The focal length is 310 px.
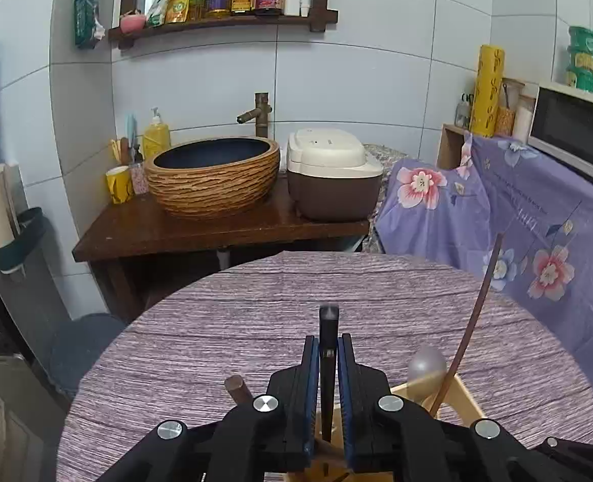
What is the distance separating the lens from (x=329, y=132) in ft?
2.679

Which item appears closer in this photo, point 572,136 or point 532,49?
point 572,136

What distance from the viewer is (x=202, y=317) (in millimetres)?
474

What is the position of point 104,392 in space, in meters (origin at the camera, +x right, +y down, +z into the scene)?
(-0.273, 0.200, 0.335)

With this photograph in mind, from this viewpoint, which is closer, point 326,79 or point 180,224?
point 180,224

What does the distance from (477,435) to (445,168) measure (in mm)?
1326

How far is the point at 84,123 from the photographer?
72.1 cm

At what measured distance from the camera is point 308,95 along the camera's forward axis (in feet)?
3.384

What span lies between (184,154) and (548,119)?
1.171m

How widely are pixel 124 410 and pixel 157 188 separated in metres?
0.547

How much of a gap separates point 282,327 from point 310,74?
2.952 feet

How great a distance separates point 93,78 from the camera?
72.7cm

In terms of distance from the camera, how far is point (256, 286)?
54.2 cm

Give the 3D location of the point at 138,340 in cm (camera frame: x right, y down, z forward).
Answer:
(-25.0, 14.7, 42.4)

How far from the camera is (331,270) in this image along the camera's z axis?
0.579 m

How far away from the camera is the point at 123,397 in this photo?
334 mm

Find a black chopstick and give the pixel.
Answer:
(328,364)

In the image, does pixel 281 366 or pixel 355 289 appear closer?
pixel 281 366
